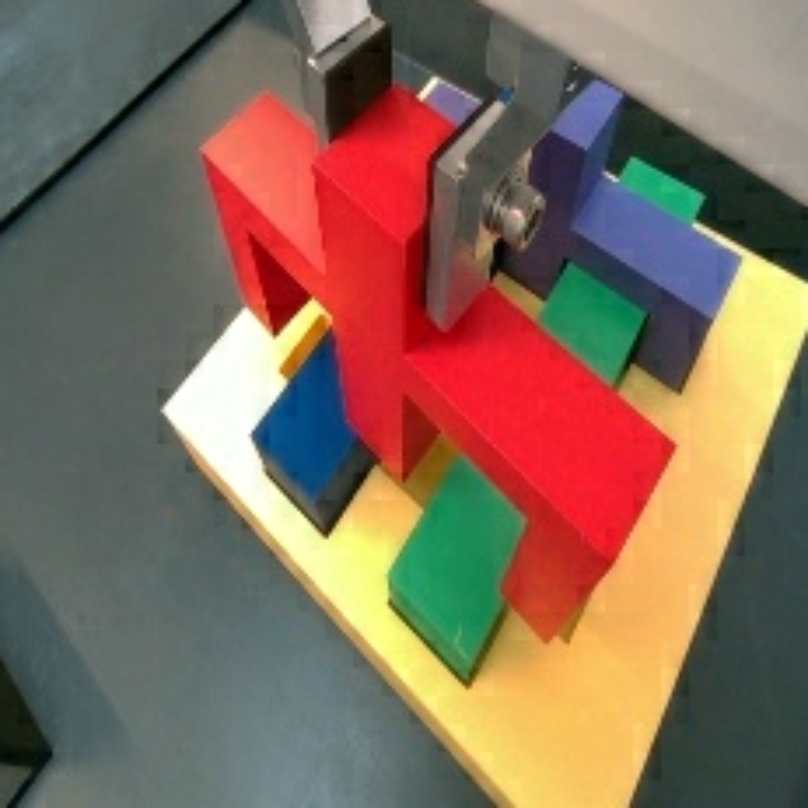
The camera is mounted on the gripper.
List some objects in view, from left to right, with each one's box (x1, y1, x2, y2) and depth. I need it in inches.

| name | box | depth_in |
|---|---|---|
| blue block | [252, 332, 374, 535] | 8.7 |
| yellow block | [273, 301, 332, 378] | 10.9 |
| green block | [388, 458, 525, 682] | 7.7 |
| purple block | [427, 80, 479, 126] | 11.1 |
| purple block | [500, 80, 623, 297] | 8.6 |
| blue block | [504, 84, 738, 392] | 9.0 |
| green block | [539, 266, 647, 385] | 9.2 |
| purple block | [570, 178, 742, 392] | 8.7 |
| green block | [619, 157, 703, 224] | 10.5 |

